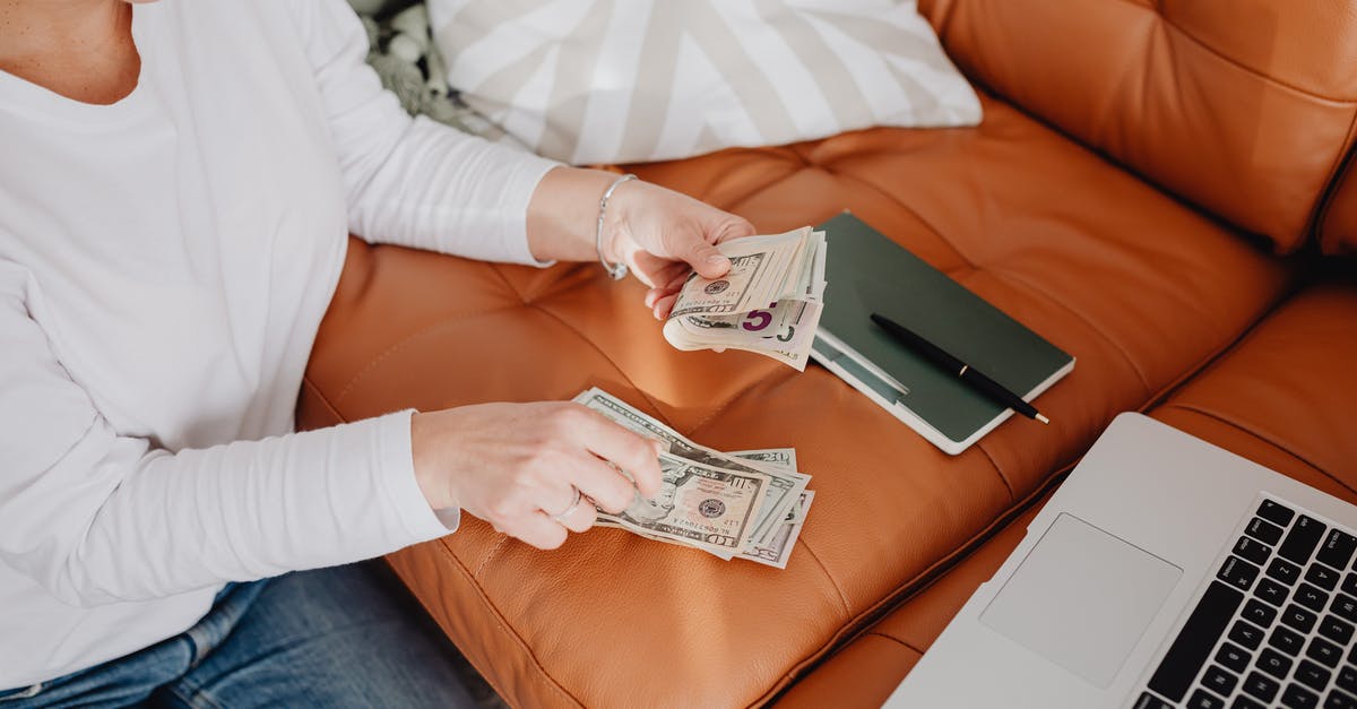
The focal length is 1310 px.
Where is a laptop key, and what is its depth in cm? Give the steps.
Pixel: (1196, 641)
Edge pixels: (1160, 694), (1234, 588)
Size in pixels = √((1234 - 1160)² + (694 - 588)²) = 129 px
Physical size ≈ 6.8 cm
Distance = focal length · physical size / size in pixels = 1310 · 6.8 / 129 = 69.1 cm
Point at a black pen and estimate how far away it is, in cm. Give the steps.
Pixel: (958, 369)
Edge pixels: (871, 316), (1047, 423)
Size in pixels = √((1047 - 871)² + (423 - 316)²) = 206 px
Physical size ≈ 13.0 cm
Distance = focal length · physical size / size in pixels = 1310 · 13.0 / 206 = 82.7 cm
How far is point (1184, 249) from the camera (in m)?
0.94
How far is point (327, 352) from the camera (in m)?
0.88
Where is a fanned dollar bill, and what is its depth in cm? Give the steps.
Pixel: (712, 494)
Edge pixels: (575, 399), (800, 533)
Size in pixels = √((800 - 575)² + (533 - 399)²) = 262 px
Physical size ≈ 15.2 cm
Distance = focal length · physical size / size in pixels = 1310 · 15.2 / 262 = 76.0 cm
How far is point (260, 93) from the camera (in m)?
0.81
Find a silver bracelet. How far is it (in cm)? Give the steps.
Pixel: (603, 212)
Edge pixels: (608, 276), (615, 180)
Size in pixels = √((615 - 608)² + (276 - 180)²) = 96 px
Physical size ≈ 6.5 cm
Distance = focal length · physical size / size in pixels = 1310 · 6.5 / 96 = 88.7 cm
